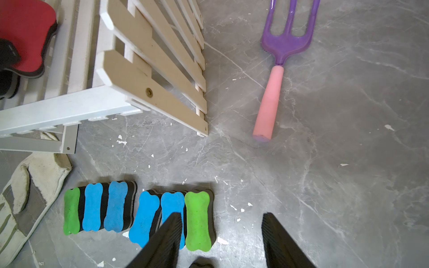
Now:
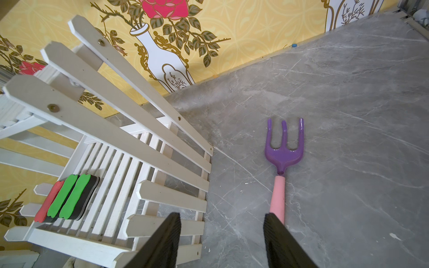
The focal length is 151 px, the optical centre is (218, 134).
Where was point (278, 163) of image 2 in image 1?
[277, 53]
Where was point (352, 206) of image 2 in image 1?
[353, 100]
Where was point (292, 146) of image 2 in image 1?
[297, 33]
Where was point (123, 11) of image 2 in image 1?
out of view
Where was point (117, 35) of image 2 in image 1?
out of view
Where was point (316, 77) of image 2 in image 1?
out of view
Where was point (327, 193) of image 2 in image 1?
[329, 87]
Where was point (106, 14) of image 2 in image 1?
out of view
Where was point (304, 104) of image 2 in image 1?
out of view
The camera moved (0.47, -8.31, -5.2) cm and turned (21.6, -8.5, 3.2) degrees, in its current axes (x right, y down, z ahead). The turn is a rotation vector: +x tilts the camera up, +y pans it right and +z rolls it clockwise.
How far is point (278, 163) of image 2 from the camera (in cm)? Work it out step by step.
Same point in image 1: (277, 53)
Lens distortion: small, but non-square pixels can throw off triangulation
Depth by eye ≈ 29.1 cm
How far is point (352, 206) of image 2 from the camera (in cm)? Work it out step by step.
Same point in image 1: (353, 100)
Lens distortion: small, but non-square pixels can throw off triangulation
Depth by eye ≈ 22.9 cm
